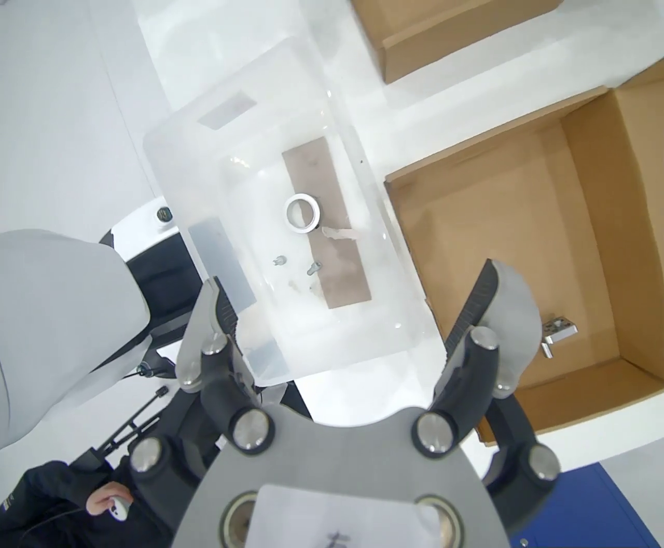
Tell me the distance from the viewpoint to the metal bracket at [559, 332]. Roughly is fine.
About 11 in
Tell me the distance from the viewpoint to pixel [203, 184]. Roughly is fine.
About 12 in
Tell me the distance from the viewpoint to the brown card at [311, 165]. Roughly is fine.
About 12 in
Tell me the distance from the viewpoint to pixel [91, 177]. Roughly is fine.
About 46 in
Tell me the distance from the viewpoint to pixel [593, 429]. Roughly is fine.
About 13 in
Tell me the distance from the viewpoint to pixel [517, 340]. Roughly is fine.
About 3 in
